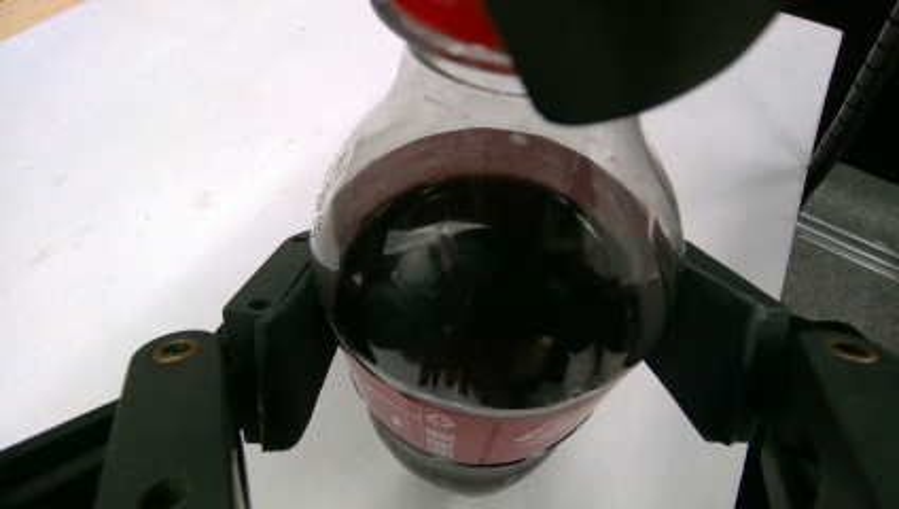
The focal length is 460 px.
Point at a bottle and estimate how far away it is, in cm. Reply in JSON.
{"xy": [497, 242], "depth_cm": 6.7}
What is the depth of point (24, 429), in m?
0.18
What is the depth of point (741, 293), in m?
0.08
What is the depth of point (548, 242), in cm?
6.7
